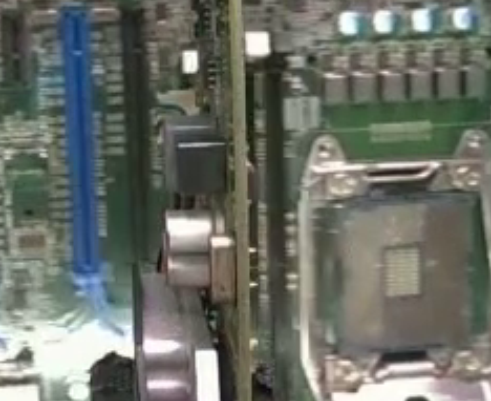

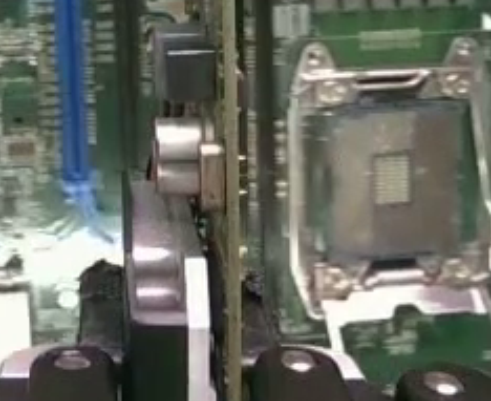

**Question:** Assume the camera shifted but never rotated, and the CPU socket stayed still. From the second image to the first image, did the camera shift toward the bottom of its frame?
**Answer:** no

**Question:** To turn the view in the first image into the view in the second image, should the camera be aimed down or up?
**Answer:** down

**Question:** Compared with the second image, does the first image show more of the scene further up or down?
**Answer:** up

